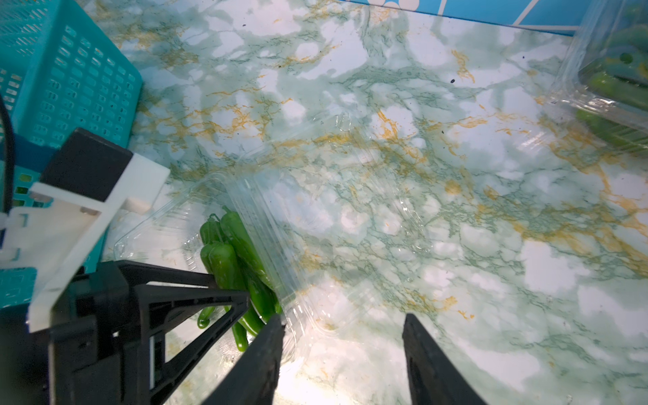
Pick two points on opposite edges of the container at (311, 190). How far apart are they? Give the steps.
Real span: about 19.6 cm
Edge pixels: (230, 173), (328, 335)
Span in pixels = sqrt((328 - 230)^2 + (335 - 173)^2) = 189 px
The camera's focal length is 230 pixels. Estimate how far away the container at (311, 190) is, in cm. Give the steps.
Depth = focal length * real span / span in pixels = 230 * 19.6 / 189 = 23.9 cm
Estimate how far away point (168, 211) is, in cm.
26.9
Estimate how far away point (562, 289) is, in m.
0.201
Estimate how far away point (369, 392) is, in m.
0.207
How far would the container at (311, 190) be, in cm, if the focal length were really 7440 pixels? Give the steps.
Depth = focal length * real span / span in pixels = 7440 * 19.6 / 189 = 771.6 cm
